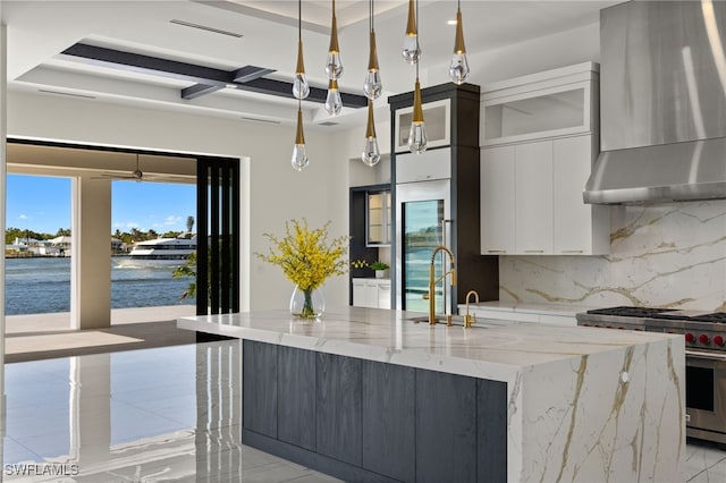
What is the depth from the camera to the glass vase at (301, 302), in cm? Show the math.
Opposite edges: (289, 302), (325, 302)
True span across the line of sight ≈ 20.9 cm
Span in pixels = 325 - 289 = 36 px
Focal length ≈ 670 px
Depth = focal length × true span / span in pixels = 670 × 20.9 / 36 = 389.0 cm
